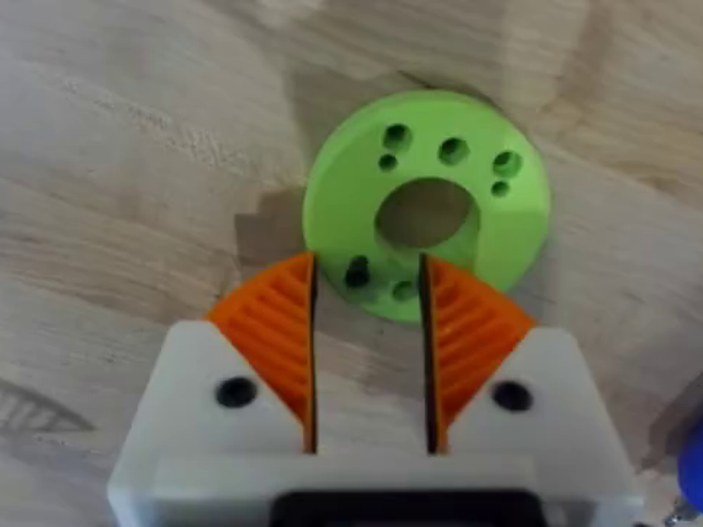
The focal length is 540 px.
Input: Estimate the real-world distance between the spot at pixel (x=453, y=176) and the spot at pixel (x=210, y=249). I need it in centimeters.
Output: 10.0cm
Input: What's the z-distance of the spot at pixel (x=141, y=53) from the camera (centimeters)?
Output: 17.6cm
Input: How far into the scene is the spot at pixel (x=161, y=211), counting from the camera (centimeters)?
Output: 20.6cm
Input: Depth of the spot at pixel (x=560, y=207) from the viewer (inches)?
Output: 8.2in
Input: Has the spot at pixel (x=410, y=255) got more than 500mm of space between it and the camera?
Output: No
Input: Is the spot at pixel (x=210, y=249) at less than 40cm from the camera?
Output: Yes
